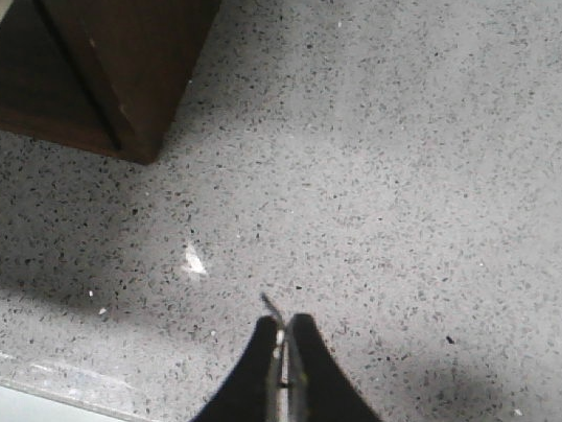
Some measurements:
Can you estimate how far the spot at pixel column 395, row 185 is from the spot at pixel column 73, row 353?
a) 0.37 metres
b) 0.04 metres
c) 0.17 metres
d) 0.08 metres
c)
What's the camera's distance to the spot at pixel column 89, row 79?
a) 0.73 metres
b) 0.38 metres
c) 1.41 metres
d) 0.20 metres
d)
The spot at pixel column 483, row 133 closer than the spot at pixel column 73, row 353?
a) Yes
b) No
b)
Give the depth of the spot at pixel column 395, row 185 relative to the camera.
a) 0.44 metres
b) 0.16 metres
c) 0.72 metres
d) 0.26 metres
d)
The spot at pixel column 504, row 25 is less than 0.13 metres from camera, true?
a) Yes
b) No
b)
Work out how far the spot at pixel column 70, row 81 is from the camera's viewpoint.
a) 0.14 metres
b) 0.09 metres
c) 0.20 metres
c)
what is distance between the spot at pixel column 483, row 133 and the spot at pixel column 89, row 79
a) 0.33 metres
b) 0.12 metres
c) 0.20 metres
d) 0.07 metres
c)
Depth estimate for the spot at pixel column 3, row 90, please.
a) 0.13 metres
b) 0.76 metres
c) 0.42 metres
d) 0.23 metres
d)
